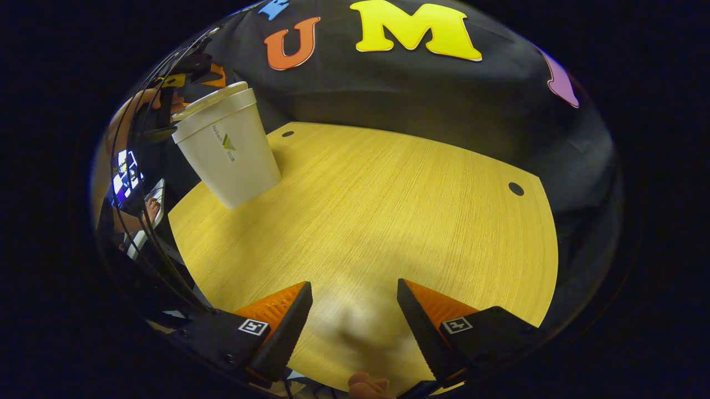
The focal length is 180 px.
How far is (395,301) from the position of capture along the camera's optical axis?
0.703 ft

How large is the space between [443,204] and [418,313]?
286mm

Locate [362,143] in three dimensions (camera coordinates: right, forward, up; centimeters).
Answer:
(1.7, 52.5, 21.8)

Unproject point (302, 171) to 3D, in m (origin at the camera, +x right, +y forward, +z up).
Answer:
(-0.146, 0.449, 0.102)

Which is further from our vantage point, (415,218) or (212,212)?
(212,212)

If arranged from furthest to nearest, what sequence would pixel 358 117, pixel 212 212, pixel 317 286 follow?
pixel 358 117 → pixel 212 212 → pixel 317 286

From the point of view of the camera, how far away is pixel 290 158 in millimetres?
506

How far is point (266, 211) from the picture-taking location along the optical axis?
1.175 ft

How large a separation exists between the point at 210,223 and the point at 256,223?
173 millimetres

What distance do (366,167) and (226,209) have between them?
390 mm

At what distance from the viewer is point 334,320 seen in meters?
0.20

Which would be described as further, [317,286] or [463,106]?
[463,106]

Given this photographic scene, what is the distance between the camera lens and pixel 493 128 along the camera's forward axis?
357mm

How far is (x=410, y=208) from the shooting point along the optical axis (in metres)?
0.33

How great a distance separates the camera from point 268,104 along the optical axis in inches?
23.60

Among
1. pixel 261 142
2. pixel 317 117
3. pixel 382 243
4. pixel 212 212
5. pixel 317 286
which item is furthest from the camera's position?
pixel 317 117

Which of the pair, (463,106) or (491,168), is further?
(491,168)

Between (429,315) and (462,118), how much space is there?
548 mm

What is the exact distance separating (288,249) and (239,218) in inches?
6.89

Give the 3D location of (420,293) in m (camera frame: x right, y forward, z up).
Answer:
(0.049, 0.115, -0.078)

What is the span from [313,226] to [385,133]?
45.1cm

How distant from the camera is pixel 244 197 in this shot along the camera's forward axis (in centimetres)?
37.6

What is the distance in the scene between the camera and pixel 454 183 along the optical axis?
1.210 feet
